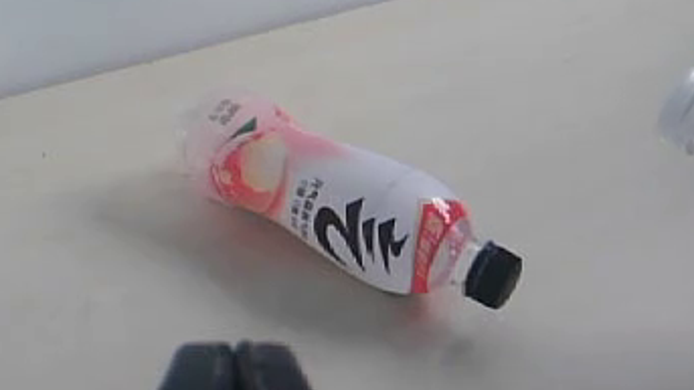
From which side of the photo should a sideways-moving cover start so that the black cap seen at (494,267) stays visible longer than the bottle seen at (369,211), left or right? left
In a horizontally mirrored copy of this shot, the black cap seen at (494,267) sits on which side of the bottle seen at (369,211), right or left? left
